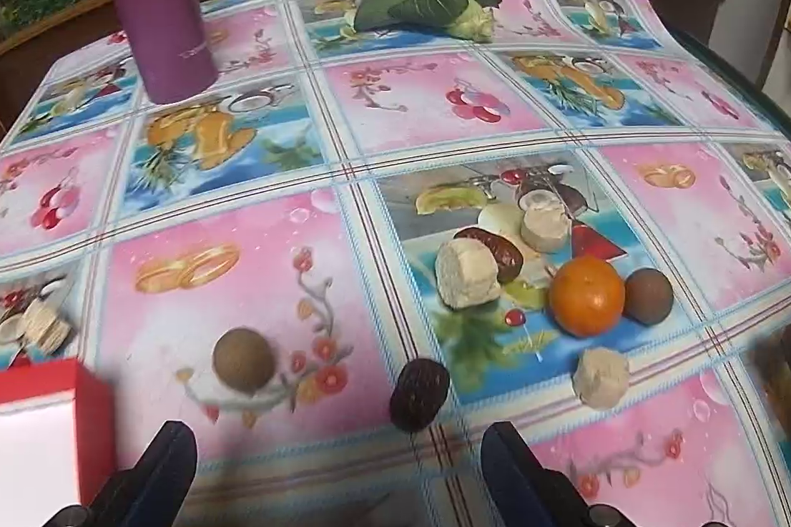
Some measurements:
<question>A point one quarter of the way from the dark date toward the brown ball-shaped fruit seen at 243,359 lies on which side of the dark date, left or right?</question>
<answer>left</answer>
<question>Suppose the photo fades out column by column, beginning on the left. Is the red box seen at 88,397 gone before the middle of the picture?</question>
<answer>yes</answer>
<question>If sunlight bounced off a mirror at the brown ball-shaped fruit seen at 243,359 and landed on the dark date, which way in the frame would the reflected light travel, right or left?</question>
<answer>right</answer>
